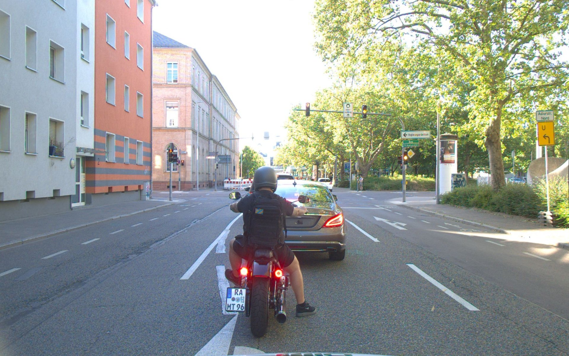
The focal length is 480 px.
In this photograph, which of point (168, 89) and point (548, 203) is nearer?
point (548, 203)

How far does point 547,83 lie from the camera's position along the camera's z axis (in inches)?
817

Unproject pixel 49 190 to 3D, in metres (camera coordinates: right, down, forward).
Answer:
(-8.73, 0.55, 17.43)

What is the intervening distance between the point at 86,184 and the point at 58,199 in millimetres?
3385

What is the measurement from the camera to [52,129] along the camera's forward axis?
59.8 feet

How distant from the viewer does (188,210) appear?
22.5m

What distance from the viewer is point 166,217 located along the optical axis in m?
18.5

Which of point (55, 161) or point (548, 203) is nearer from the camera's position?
point (548, 203)

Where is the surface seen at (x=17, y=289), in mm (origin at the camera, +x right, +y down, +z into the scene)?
(-3891, 1551, 6839)

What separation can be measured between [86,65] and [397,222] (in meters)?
14.7

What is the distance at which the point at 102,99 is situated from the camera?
2269cm

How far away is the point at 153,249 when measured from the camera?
409 inches

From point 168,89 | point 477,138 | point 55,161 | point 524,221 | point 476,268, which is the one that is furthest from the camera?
point 168,89

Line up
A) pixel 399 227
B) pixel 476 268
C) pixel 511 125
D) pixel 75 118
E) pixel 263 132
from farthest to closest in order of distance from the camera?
pixel 263 132 → pixel 511 125 → pixel 75 118 → pixel 399 227 → pixel 476 268

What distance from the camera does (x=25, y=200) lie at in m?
16.3

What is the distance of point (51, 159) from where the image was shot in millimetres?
17526

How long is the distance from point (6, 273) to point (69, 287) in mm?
1766

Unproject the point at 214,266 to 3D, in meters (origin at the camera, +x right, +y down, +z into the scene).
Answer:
(-1.30, 1.52, 8.32)

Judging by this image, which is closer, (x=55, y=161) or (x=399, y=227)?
(x=399, y=227)

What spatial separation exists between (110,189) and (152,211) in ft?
12.7

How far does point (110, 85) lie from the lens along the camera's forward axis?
2443cm

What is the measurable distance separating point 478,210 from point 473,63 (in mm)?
6938

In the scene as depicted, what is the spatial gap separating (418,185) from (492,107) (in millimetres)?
31545
